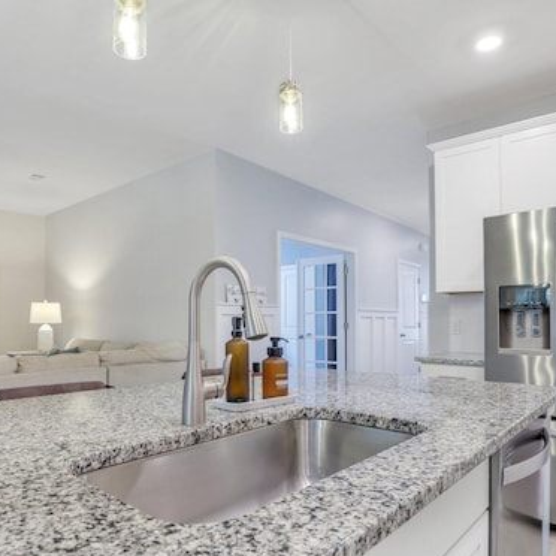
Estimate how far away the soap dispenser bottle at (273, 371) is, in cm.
125.6
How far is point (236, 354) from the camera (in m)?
1.174
